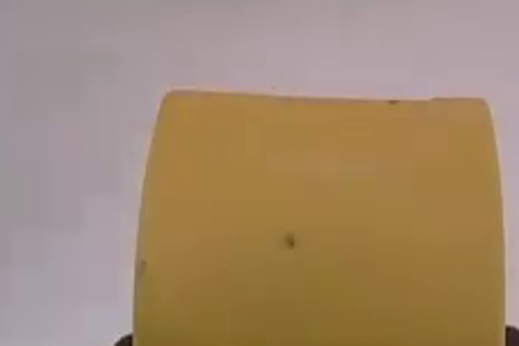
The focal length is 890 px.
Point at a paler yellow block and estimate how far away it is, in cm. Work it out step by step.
Location: (319, 260)
Edge pixels: (135, 343), (501, 343)
Apparent size = 501 - 135 = 366 px
Physical size ~ 3.2 cm
Depth = focal length * physical size / apparent size = 890 * 3.2 / 366 = 7.8 cm
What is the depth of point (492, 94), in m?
0.179
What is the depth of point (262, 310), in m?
0.077
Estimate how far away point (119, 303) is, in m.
0.190
